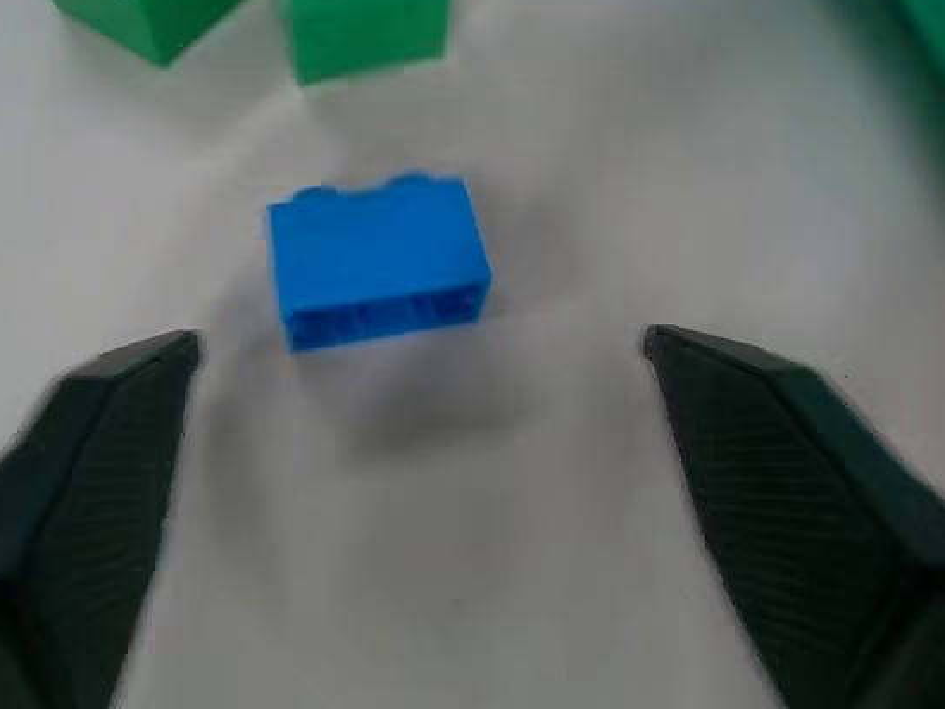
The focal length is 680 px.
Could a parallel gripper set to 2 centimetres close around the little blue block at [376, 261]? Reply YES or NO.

NO.

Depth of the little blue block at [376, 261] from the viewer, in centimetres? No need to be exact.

Approx. 10 centimetres.

